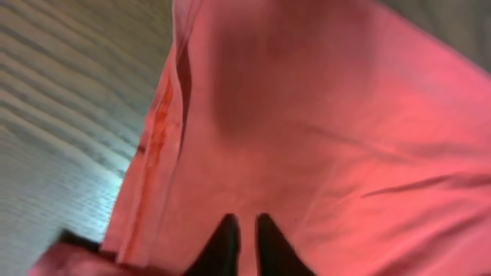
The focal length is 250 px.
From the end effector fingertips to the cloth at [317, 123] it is 117 mm.
